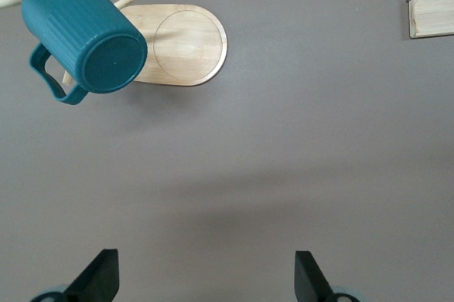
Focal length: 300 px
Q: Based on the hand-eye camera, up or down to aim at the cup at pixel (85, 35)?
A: up
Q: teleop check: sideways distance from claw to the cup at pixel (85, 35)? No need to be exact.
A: left by 11cm
